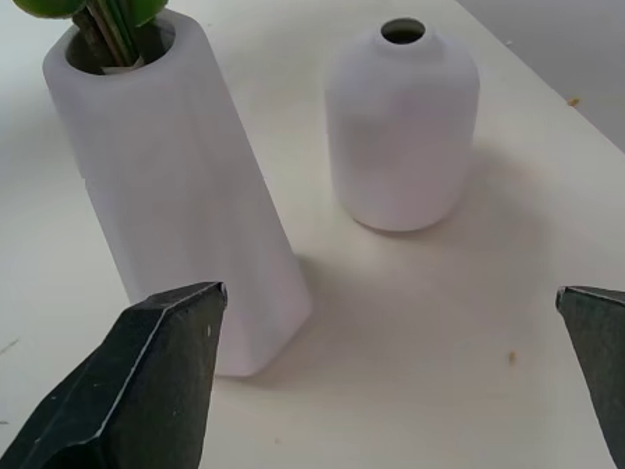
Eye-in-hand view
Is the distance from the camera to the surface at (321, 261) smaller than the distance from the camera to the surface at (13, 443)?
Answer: No.
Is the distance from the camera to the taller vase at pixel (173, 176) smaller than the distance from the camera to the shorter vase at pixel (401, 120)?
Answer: Yes.
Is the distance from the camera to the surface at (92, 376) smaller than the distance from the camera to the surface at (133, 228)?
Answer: Yes.
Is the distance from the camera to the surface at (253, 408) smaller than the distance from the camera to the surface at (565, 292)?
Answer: No.
